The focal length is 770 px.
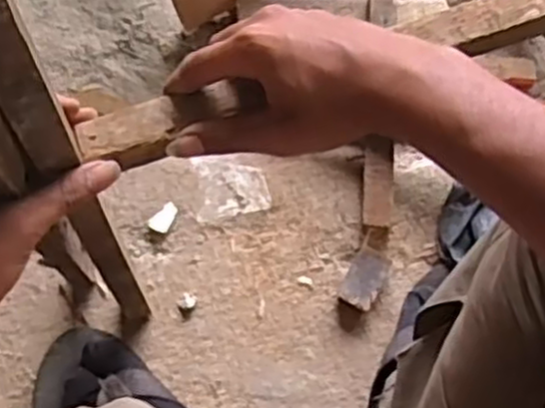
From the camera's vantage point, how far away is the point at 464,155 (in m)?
0.366

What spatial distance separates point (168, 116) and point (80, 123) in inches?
1.94

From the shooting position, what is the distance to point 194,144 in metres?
0.425

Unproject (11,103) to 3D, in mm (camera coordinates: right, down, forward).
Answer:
(-116, -45, 339)

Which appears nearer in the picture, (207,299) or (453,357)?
(453,357)

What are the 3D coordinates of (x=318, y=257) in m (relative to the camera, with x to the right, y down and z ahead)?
(0.047, 0.053, 0.779)

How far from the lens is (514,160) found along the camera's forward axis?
1.158ft

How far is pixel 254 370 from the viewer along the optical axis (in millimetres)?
747

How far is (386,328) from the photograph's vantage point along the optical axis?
0.756 metres

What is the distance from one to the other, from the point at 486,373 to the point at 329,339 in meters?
0.265

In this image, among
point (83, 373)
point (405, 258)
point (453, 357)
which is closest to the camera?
point (453, 357)

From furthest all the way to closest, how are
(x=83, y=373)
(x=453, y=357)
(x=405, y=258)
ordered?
(x=405, y=258), (x=83, y=373), (x=453, y=357)

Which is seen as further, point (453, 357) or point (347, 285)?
point (347, 285)

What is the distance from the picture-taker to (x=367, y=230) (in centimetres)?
77.9

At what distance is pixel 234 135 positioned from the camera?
0.417 m

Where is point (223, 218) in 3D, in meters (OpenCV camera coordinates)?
(-0.050, 0.014, 0.788)

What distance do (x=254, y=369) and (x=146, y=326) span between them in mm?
111

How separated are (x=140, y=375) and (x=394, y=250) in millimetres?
274

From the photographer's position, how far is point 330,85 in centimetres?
38.6

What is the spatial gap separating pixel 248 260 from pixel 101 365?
17.1cm

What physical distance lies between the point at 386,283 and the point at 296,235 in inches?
3.96

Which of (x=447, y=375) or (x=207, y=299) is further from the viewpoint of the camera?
(x=207, y=299)

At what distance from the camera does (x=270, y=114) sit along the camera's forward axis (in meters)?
0.406
